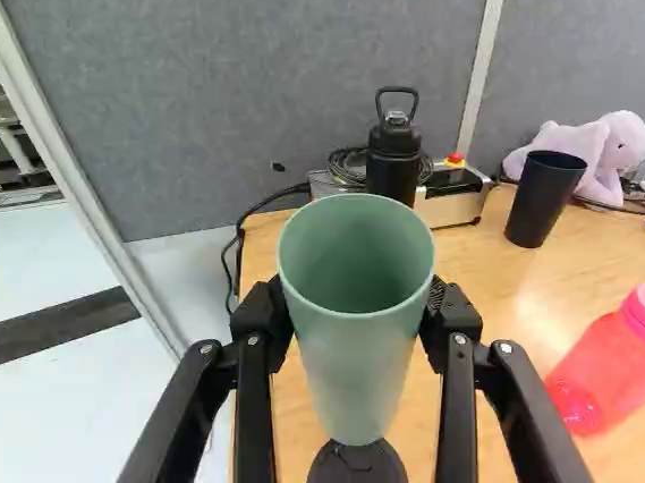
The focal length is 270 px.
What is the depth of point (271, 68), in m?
0.514
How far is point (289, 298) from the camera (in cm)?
11.2
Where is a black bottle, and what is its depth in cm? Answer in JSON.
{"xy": [393, 160], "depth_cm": 34.3}
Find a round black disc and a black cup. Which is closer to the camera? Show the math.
Round black disc: at (358, 466), depth ≈ 25.0 cm
Black cup: at (543, 196), depth ≈ 45.6 cm
Compare the depths: 25.0 < 45.6
Closer: round black disc
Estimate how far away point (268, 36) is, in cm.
48.6
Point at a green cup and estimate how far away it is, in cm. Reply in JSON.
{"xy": [358, 375], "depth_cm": 12.6}
